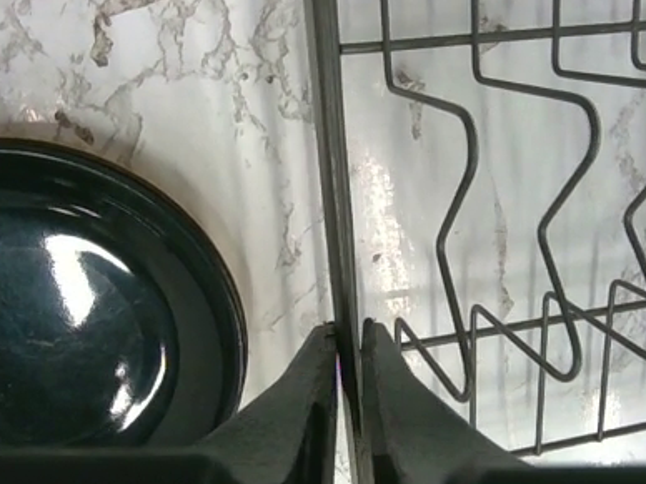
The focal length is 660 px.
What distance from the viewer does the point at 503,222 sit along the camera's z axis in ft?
0.859

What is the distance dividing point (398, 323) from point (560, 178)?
0.088 meters

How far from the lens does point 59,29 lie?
21.4 cm

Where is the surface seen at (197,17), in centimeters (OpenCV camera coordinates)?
(-4.1, -7.4, 22.0)

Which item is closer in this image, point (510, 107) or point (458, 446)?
point (458, 446)

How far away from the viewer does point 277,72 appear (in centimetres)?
22.9

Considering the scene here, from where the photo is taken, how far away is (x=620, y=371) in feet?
0.970

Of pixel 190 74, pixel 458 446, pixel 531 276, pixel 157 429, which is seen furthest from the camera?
pixel 531 276

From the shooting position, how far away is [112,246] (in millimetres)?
224

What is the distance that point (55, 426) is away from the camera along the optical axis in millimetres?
244

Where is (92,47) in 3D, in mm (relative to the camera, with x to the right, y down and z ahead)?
(-75, -63, 217)

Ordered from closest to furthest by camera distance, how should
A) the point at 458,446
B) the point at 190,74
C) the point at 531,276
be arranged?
1. the point at 458,446
2. the point at 190,74
3. the point at 531,276

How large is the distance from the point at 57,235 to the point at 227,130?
0.220 feet

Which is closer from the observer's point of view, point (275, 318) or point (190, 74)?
point (190, 74)

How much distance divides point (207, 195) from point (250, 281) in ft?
0.122

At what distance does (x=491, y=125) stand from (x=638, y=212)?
0.080m

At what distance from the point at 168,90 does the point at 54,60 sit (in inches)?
1.45

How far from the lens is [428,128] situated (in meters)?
0.245

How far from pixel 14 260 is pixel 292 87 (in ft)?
0.364

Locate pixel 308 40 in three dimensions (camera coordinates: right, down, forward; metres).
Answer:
(-0.005, -0.070, 0.228)

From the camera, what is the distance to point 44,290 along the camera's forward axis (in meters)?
0.228

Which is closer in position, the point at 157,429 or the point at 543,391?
the point at 157,429

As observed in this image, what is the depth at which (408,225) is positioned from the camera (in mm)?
255
